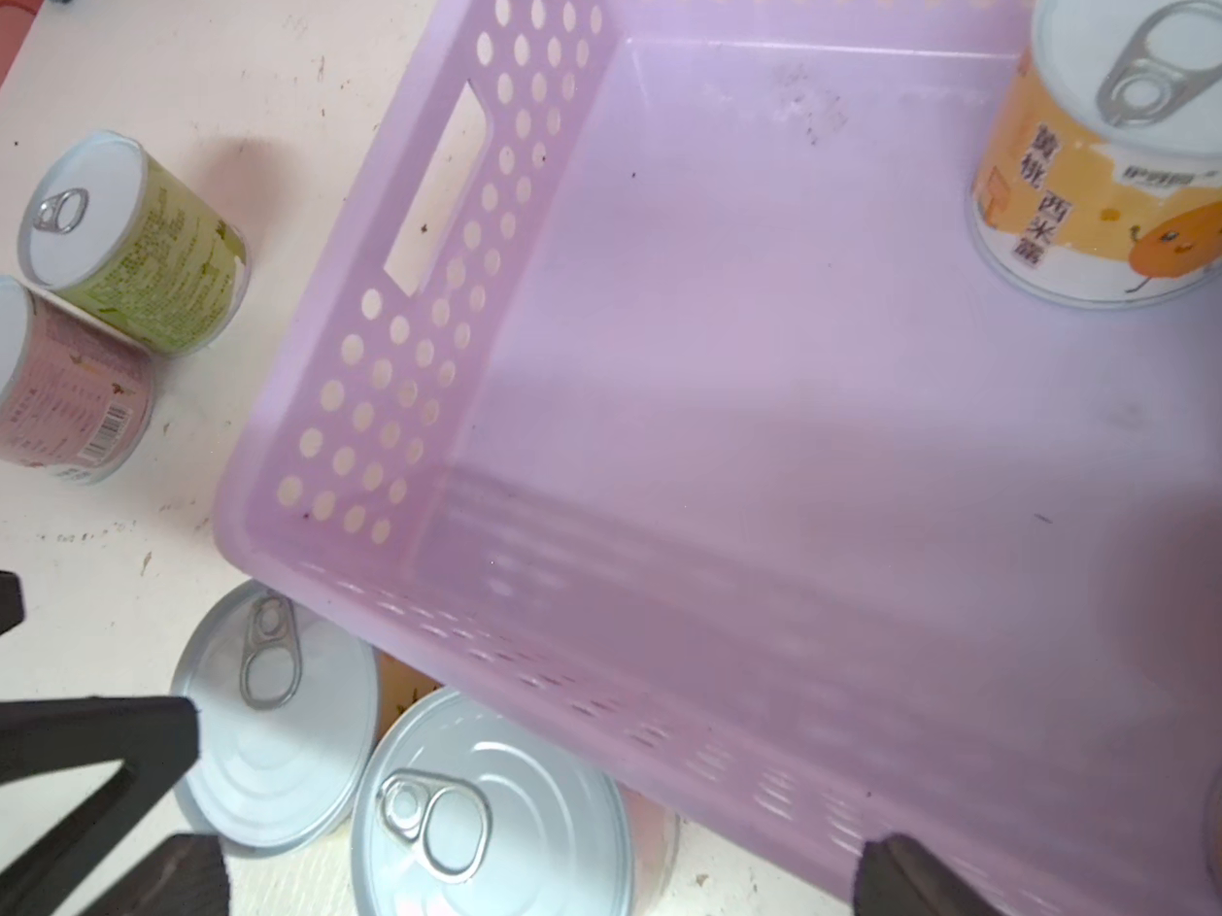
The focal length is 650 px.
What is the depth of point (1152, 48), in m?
0.16
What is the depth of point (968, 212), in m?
0.22
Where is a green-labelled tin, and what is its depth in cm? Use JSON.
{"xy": [125, 243], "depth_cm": 28.2}
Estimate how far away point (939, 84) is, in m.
0.23
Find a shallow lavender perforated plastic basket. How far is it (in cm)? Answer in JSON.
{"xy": [799, 514], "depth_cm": 21.4}
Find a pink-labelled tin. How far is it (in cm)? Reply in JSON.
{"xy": [29, 389], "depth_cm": 28.7}
